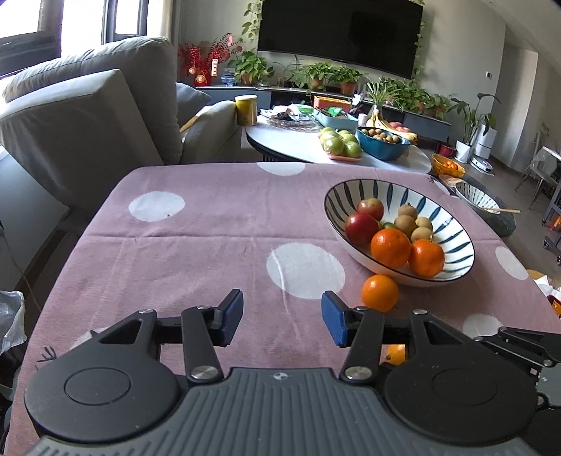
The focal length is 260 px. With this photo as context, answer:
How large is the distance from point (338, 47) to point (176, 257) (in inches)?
100.79

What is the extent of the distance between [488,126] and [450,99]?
0.542 m

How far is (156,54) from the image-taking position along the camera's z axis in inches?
15.29

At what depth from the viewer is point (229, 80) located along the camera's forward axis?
79.84 inches

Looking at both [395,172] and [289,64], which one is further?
[289,64]

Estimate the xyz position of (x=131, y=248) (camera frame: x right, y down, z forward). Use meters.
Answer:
(-0.142, 0.013, 0.223)

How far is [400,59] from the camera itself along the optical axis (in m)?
2.008

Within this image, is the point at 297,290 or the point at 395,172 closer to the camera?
the point at 297,290

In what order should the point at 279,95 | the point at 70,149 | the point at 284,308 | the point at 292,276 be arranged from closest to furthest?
the point at 284,308 → the point at 292,276 → the point at 70,149 → the point at 279,95

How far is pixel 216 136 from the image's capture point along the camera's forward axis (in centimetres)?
79.5

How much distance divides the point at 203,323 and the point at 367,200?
0.235 meters

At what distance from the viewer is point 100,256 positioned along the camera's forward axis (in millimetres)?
208

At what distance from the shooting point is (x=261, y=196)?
31.9 centimetres

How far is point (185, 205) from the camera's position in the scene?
0.938 ft

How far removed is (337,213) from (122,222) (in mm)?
237

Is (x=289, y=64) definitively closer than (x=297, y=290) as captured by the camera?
No

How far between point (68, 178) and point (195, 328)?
0.732m

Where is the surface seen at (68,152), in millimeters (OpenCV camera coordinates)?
(-484, -190, 435)

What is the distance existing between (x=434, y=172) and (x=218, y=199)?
106.3cm

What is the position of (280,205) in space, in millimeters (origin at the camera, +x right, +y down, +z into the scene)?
(1, -35, 307)

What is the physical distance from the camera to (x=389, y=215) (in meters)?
0.309

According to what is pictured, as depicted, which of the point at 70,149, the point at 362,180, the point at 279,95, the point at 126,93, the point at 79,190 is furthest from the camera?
the point at 279,95

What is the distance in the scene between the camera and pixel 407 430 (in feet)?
0.123
